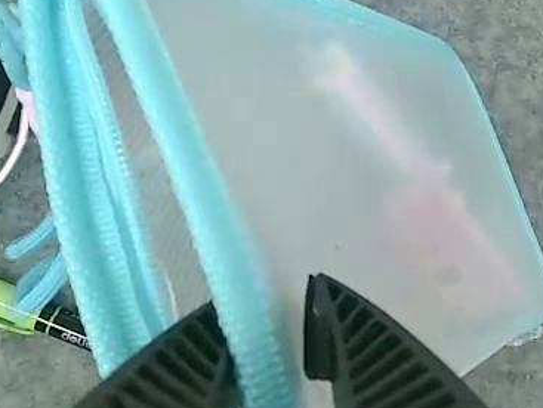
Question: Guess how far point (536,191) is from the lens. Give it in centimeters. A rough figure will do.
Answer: 28 cm

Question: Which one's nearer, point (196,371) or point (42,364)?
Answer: Point (196,371)

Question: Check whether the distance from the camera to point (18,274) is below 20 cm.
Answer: No

